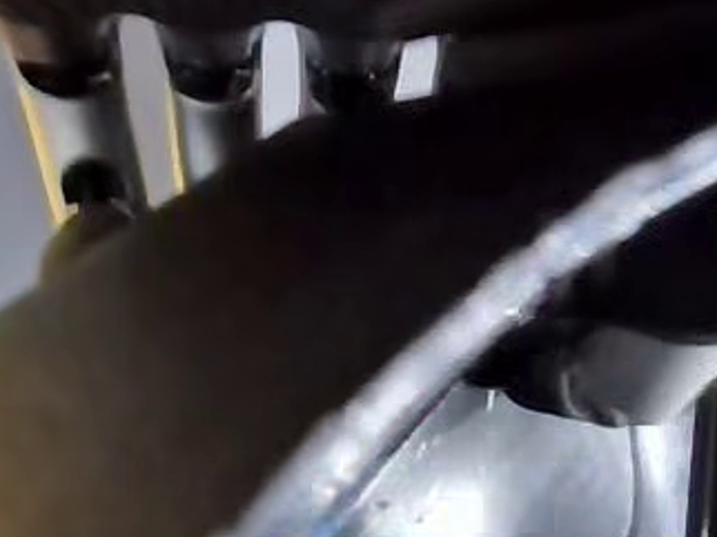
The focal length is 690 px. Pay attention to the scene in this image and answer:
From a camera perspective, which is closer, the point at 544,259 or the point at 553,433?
the point at 544,259

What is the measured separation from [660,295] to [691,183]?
1.2cm

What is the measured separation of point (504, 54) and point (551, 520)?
0.081 m

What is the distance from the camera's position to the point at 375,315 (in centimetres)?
4.8

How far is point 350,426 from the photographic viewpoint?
0.141 ft

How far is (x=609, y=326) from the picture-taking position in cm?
6.8

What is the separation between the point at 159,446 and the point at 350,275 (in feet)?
0.060

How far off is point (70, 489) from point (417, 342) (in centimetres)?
2.5

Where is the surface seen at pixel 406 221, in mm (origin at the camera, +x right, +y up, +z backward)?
(4, 3, -55)

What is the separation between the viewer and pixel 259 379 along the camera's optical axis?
46 millimetres

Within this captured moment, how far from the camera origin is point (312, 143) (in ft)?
0.211

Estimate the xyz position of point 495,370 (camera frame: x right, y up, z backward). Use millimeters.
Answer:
(15, -12, -79)

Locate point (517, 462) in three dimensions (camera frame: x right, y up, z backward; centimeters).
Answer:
(2.4, -3.0, -10.7)

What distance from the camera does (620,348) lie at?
69 millimetres

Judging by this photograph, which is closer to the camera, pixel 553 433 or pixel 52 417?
pixel 52 417

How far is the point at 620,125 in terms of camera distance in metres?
0.057

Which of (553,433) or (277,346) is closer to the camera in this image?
(277,346)

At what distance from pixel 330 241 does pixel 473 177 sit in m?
0.012

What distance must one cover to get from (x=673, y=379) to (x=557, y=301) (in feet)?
0.048

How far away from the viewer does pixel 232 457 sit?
0.042 metres

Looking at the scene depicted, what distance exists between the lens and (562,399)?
2.94 inches
